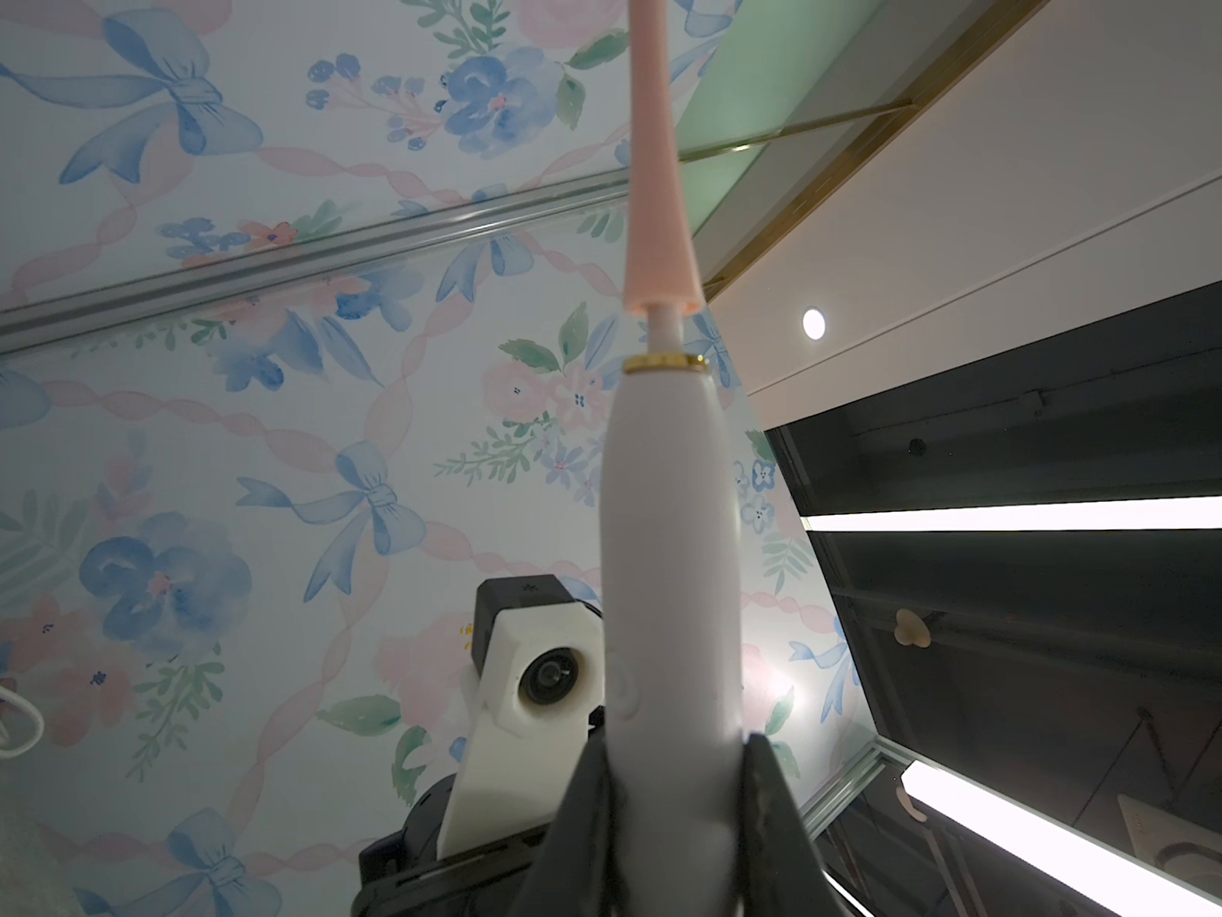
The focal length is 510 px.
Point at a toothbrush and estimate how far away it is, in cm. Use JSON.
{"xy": [670, 510], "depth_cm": 7.5}
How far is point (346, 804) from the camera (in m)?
0.602
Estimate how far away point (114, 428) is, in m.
0.554
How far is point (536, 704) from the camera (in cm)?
16.2
